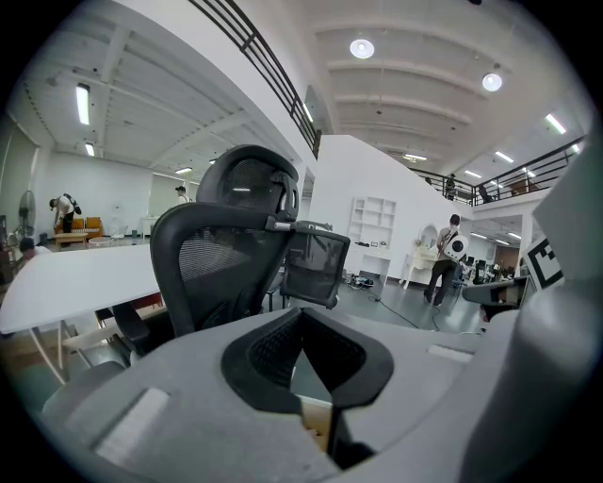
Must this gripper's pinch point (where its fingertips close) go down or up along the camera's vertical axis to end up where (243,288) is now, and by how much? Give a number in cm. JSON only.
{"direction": "down", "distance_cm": 12.0}

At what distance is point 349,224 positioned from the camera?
335.1 centimetres

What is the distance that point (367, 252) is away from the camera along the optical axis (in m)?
2.794

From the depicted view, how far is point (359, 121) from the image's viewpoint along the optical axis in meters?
4.872

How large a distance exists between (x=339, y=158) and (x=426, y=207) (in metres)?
2.502

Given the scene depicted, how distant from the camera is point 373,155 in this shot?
3.063m

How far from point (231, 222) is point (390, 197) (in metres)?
3.698

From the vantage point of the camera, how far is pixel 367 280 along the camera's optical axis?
8.280 ft

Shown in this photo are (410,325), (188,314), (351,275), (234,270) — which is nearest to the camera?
(188,314)

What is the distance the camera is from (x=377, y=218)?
3.100 metres

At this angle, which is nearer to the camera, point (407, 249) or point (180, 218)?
point (180, 218)

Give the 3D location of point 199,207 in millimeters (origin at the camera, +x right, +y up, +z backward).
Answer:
(-152, 47, -188)

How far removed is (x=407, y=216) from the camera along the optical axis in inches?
113.34

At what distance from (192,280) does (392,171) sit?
159.39 inches

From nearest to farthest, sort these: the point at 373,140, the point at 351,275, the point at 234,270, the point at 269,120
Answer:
the point at 234,270
the point at 269,120
the point at 351,275
the point at 373,140

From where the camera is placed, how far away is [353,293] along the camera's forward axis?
2216 millimetres

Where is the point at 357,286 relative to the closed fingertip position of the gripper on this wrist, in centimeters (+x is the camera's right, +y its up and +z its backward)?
(108.4, -85.4, -238.7)

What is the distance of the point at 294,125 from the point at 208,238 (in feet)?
9.232

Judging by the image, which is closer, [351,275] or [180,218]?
[180,218]

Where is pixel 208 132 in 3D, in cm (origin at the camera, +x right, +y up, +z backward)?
(-165.2, 192.4, -196.9)

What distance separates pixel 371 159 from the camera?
3.091 meters

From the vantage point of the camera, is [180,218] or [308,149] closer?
[180,218]

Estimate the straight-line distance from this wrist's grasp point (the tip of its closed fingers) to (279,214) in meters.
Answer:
0.256

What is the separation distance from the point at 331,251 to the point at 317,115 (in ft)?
19.155

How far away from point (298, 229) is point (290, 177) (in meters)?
0.625

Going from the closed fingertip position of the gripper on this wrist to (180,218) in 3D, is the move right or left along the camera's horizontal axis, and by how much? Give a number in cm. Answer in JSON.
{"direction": "left", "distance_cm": 17.5}

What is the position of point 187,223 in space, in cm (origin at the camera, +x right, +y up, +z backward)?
(-16.3, 2.2, -17.4)
